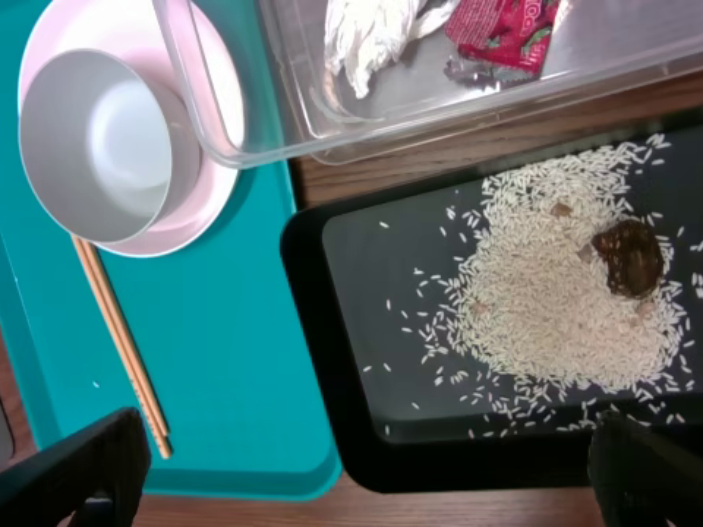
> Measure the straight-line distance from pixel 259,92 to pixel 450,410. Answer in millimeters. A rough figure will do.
roughly 240 mm
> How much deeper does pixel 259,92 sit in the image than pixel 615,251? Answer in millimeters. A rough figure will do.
roughly 52 mm
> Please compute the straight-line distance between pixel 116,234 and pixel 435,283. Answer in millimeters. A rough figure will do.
roughly 222 mm
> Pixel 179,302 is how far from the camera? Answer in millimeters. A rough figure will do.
roughly 369 mm
